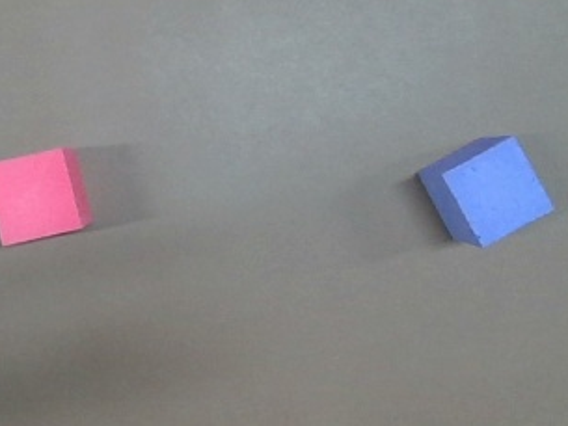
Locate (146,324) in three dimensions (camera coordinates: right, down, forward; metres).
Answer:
(-0.111, 0.090, 0.569)

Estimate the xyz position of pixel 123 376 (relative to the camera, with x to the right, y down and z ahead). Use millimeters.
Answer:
(-130, 133, 570)

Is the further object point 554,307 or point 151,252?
point 554,307

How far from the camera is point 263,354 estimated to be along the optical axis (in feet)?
1.912

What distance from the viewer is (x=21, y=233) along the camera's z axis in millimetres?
491

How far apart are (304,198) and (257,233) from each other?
0.046 m

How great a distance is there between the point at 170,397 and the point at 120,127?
221 mm

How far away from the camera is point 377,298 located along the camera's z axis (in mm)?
590

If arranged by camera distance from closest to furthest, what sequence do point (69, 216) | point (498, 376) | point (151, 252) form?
point (69, 216)
point (151, 252)
point (498, 376)

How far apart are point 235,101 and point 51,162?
0.153m

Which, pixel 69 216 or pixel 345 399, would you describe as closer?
pixel 69 216

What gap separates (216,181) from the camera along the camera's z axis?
0.567 metres

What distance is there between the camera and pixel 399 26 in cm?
57.4

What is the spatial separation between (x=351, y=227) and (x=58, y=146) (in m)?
0.239

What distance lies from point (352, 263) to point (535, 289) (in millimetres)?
149

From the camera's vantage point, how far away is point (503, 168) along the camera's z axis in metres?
0.532

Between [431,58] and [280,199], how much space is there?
160mm

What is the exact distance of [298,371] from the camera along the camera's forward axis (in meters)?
0.587

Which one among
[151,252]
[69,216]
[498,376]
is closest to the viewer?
[69,216]

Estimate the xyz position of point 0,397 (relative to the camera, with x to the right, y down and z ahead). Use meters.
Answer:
(-0.230, 0.150, 0.560)

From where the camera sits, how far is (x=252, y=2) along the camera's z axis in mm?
559

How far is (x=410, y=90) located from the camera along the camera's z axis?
579 millimetres

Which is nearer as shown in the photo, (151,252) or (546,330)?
(151,252)
